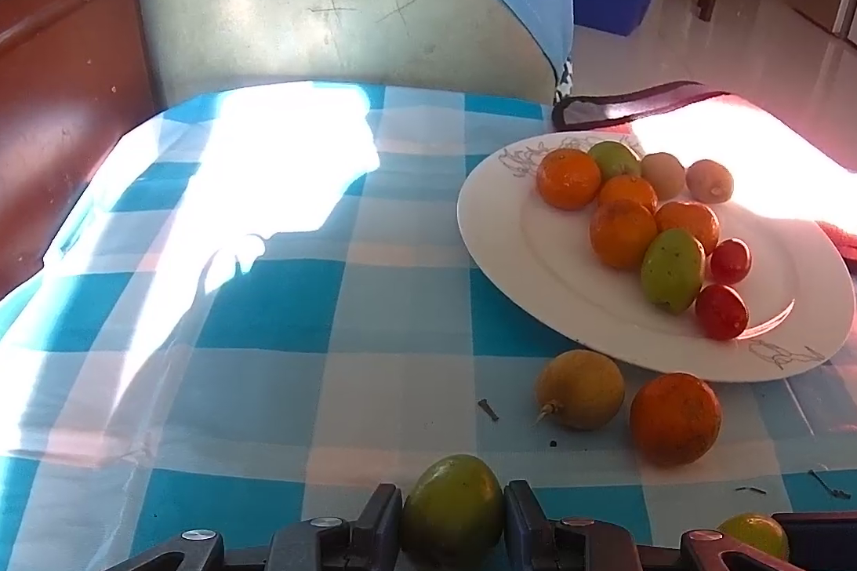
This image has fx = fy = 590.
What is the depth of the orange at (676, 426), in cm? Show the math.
Actual size ≈ 3.1 cm
Edge pixels: (666, 374), (684, 464)
Size in pixels = √((684 − 666)² + (464 − 374)²) = 92 px
Depth = focal length × actual size ÷ size in pixels = 590 × 3.1 ÷ 92 = 19.9 cm
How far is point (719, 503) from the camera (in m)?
0.183
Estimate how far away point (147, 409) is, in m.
0.200
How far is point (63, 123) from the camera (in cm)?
27.2
